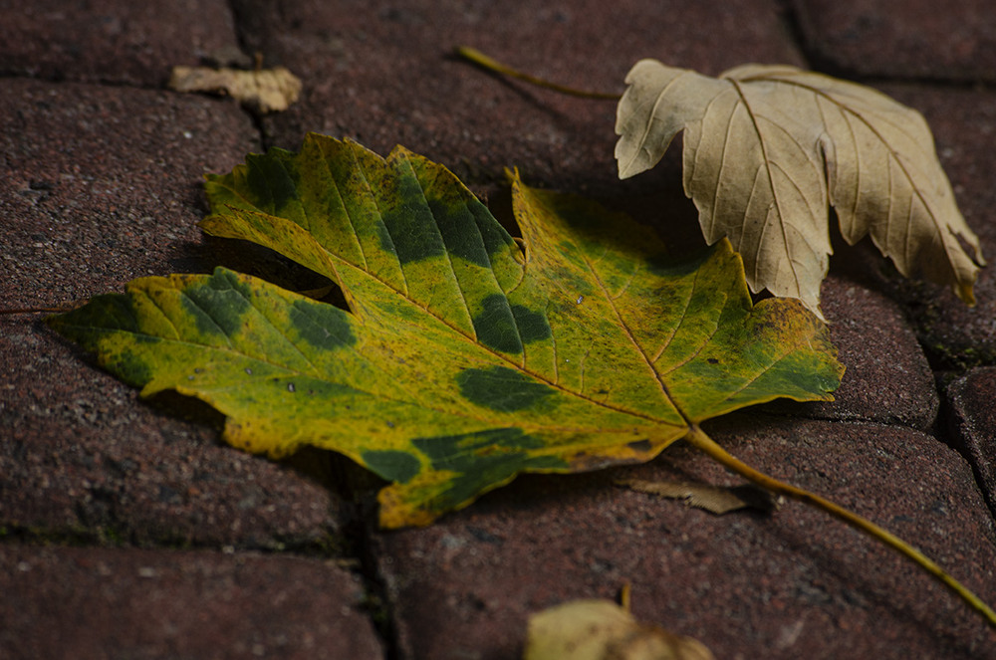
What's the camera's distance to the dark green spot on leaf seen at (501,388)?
~19.8 cm
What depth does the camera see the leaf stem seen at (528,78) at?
~27.8 cm
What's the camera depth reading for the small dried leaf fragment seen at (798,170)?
~22.8 cm
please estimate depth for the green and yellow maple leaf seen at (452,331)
~20.4 cm
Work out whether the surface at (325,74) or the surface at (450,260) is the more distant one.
the surface at (325,74)
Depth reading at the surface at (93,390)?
~19.5 cm
